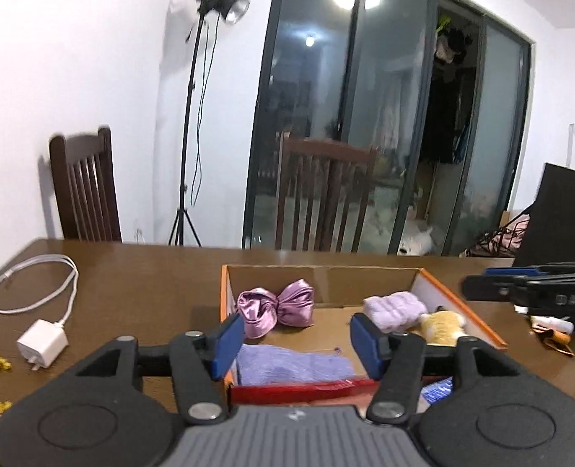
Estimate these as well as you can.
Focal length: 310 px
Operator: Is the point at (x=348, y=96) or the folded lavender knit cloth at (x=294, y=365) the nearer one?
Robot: the folded lavender knit cloth at (x=294, y=365)
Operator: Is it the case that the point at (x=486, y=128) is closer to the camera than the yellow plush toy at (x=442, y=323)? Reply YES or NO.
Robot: NO
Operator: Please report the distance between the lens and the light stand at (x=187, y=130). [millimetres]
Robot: 1566 mm
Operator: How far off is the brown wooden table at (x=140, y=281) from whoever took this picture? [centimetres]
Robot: 48.9 cm
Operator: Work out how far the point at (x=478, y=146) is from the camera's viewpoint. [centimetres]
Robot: 219.2 cm
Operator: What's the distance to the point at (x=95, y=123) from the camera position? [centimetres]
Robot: 87.8 cm
